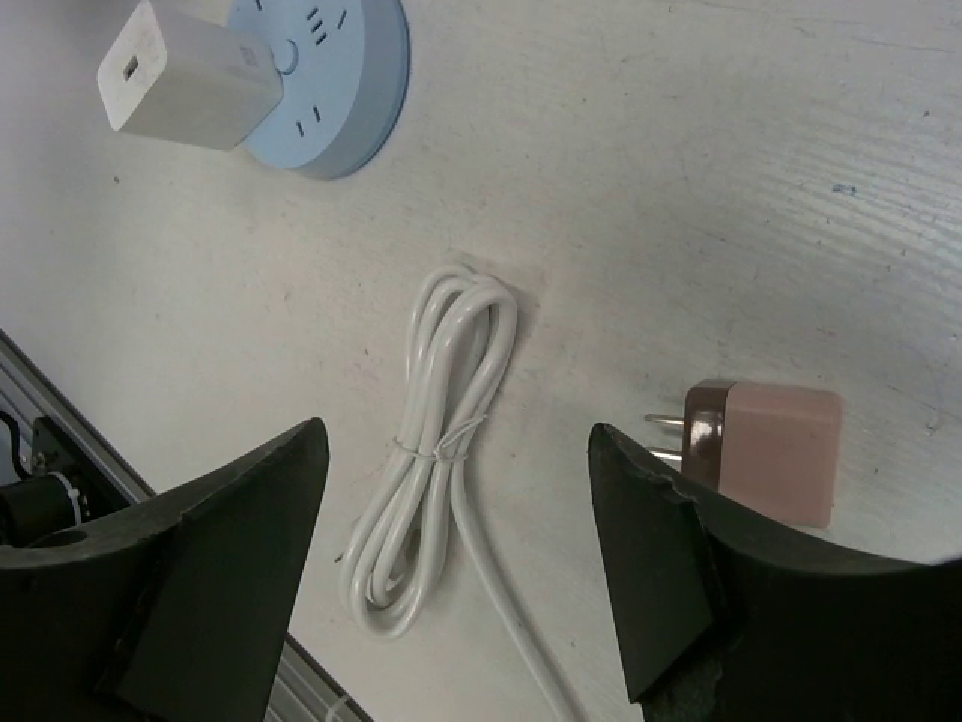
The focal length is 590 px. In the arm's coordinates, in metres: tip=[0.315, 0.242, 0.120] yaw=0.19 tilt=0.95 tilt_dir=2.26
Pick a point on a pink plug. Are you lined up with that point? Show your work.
Pink plug: pixel (764, 452)
Going straight down, the gripper lands at: (610, 392)
Gap right in the image ~ 0.061 m
Gap up in the image ~ -0.011 m
Image right, in the arm's axes = (cos(yaw), sin(yaw)) = (cos(0.19), sin(0.19)) = (0.982, 0.189)
Image up, in the arm's axes = (-sin(yaw), cos(yaw)) = (-0.189, 0.982)
Move = gap right * image right + gap up * image up = 0.061 * (0.982, 0.189) + (-0.011) * (-0.189, 0.982) = (0.062, 0.001) m
Target = tip + move = (0.315, 0.242) + (0.062, 0.001) = (0.377, 0.243) m
Distance to move = sqrt(0.062**2 + 0.001**2) = 0.062 m
Lined up (within 0.02 m)? 0.062 >= 0.02, so no
